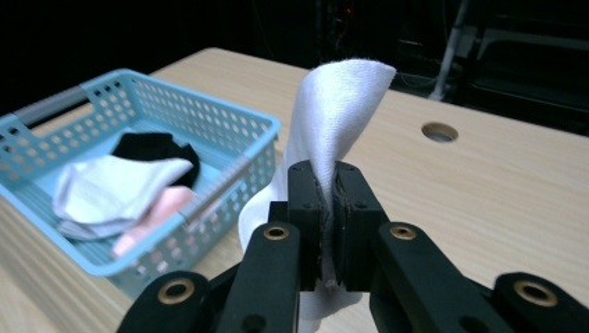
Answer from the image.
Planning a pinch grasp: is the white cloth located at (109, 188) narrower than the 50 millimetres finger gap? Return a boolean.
False
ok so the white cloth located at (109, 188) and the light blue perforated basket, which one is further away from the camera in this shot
The light blue perforated basket.
